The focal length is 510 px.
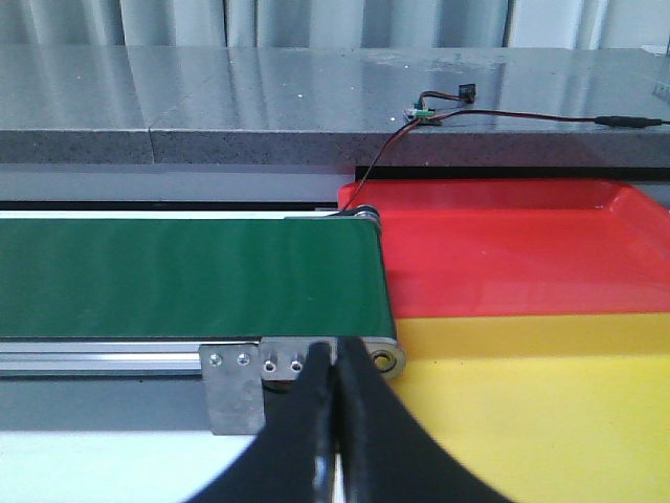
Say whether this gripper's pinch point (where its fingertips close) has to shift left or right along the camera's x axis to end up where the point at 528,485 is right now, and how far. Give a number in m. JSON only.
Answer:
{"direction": "right", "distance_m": 0.104}

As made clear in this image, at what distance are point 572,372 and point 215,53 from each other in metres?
0.863

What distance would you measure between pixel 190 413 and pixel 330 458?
0.927ft

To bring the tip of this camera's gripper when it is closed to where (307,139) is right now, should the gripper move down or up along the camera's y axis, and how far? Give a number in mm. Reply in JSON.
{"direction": "up", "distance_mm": 137}

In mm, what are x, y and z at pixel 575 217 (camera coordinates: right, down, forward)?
(268, -24, 572)

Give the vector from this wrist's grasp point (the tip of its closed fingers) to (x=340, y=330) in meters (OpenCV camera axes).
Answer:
(0.002, 0.020, 0.176)

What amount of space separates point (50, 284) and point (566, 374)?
0.348 meters

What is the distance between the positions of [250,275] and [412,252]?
208 millimetres

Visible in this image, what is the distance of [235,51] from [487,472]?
35.74 inches

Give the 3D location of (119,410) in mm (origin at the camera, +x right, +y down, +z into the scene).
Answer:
(-135, 109, 332)

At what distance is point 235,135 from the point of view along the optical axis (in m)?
0.545

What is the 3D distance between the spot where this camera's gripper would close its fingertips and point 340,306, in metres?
0.197

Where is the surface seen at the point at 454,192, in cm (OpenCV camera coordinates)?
(13.7, -5.2, 57.5)

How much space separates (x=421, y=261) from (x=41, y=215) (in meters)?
0.420

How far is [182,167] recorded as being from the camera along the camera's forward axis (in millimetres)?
572

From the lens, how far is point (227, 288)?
330 mm

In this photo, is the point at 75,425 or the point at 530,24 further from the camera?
the point at 530,24

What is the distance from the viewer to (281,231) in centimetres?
40.1

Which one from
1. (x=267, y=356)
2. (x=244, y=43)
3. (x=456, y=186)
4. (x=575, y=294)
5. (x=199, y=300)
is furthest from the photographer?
(x=244, y=43)

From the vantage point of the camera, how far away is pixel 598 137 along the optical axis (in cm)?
53.8

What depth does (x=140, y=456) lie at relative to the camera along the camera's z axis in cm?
30.2

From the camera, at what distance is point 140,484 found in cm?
28.6

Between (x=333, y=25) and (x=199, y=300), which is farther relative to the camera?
(x=333, y=25)

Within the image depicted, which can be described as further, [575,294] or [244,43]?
[244,43]

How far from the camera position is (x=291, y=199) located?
600 mm

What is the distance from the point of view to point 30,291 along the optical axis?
0.327 metres

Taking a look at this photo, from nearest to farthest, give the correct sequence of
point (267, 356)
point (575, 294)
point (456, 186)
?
point (267, 356) < point (575, 294) < point (456, 186)
